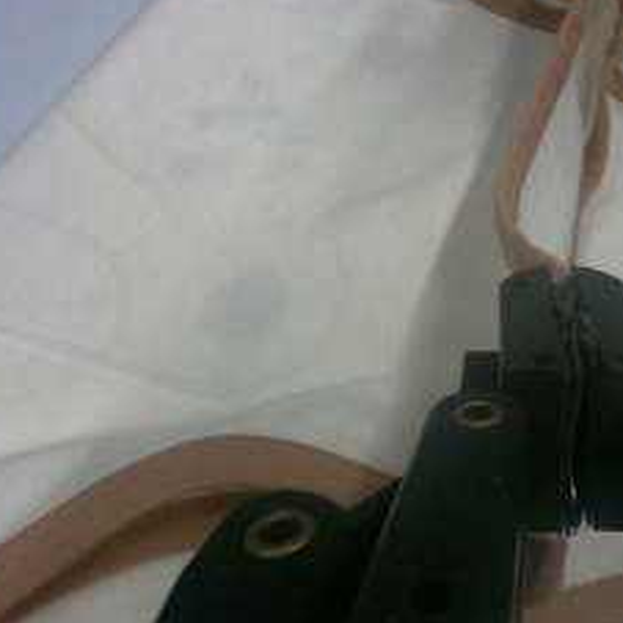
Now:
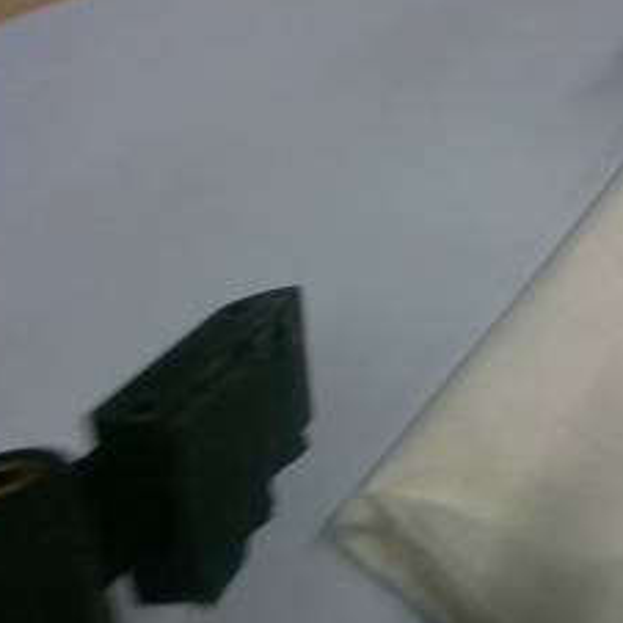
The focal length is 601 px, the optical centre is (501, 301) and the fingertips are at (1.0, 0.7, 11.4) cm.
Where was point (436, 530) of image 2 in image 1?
out of view
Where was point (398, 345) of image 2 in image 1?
out of view
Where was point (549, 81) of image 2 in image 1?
out of view
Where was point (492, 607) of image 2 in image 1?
out of view
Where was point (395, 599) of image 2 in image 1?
out of view
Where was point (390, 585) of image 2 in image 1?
out of view
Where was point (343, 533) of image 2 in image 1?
out of view
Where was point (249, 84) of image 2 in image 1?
out of view
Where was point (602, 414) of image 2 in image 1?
[44, 304]
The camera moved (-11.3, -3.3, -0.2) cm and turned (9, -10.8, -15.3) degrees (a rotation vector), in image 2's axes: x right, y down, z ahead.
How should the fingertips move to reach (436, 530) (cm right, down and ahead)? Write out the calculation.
In image 1: out of view, so can't triangulate
Depth by eye ≈ 14.7 cm
Right of the camera = (x - centre x) × depth / focal length = (436 - 501) × 14.7 / 601 = -1.6 cm
Down from the camera = (y - centre y) × depth / focal length = (530 - 301) × 14.7 / 601 = 5.6 cm
Offset = (right, down, depth) - fingertips = (-1.6, 5.6, 14.7) - (1.0, 0.7, 11.4) = (-2.6, 4.9, 3.3) cm
Between the fingers? no
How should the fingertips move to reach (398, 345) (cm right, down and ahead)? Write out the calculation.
In image 1: out of view, so can't triangulate
Depth by eye ≈ 17.8 cm
Right of the camera = (x - centre x) × depth / focal length = (398 - 501) × 17.8 / 601 = -3.1 cm
Down from the camera = (y - centre y) × depth / focal length = (345 - 301) × 17.8 / 601 = 1.3 cm
Offset = (right, down, depth) - fingertips = (-3.1, 1.3, 17.8) - (1.0, 0.7, 11.4) = (-4.1, 0.6, 6.4) cm
Between the fingers? no
